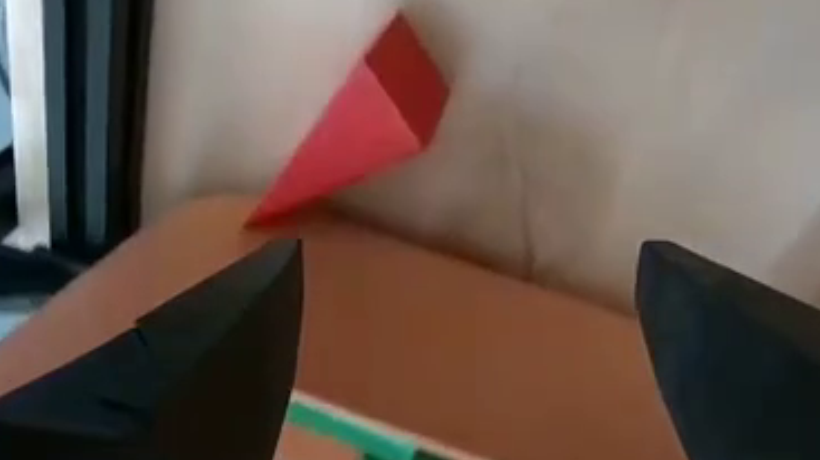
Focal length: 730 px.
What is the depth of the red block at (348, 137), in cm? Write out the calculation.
Actual size ≈ 2.0 cm
Opposite edges: (320, 117), (389, 166)
Size in the image = √((389 − 320)² + (166 − 117)²) = 85 px
Depth = focal length × actual size ÷ size in the image = 730 × 2.0 ÷ 85 = 17.2 cm
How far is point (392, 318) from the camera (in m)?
0.176
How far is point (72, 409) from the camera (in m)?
0.058
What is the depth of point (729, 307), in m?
0.081
